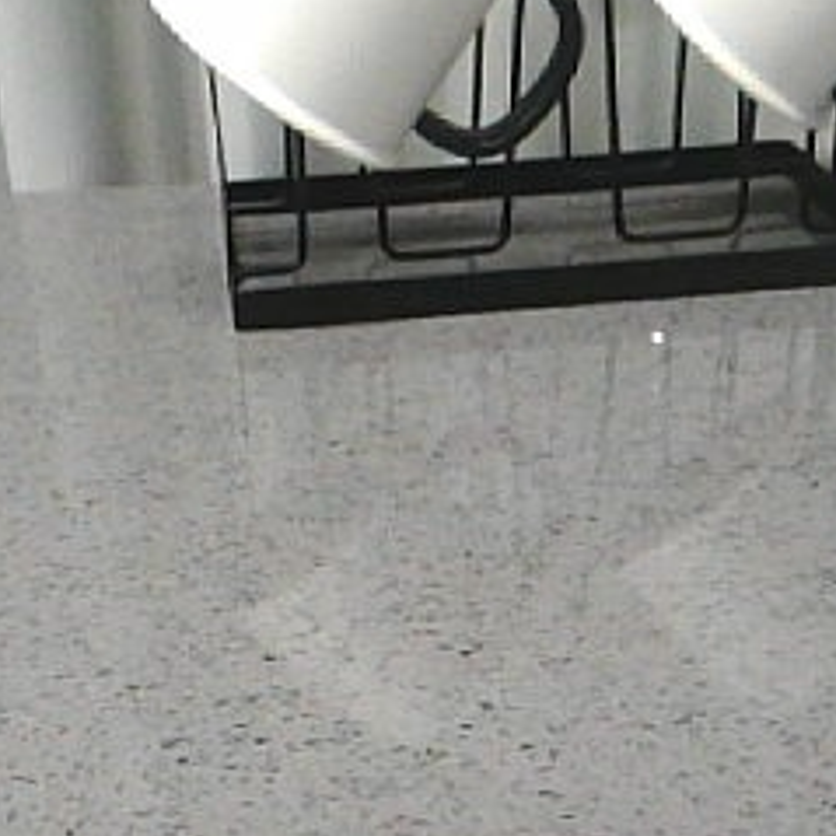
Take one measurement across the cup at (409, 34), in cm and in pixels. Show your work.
True size ≈ 12.6 cm
Edge pixels: (180, 34), (582, 34)
Apparent size = 582 − 180 = 402 px
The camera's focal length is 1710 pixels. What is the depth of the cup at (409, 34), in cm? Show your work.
Distance = focal length × true size / apparent size = 1710 × 12.6 / 402 = 53.6 cm
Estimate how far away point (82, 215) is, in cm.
69.6
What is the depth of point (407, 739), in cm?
35.6
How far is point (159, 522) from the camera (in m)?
0.45
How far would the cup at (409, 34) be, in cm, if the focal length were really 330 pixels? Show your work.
Distance = focal length × true size / apparent size = 330 × 12.6 / 402 = 10.3 cm
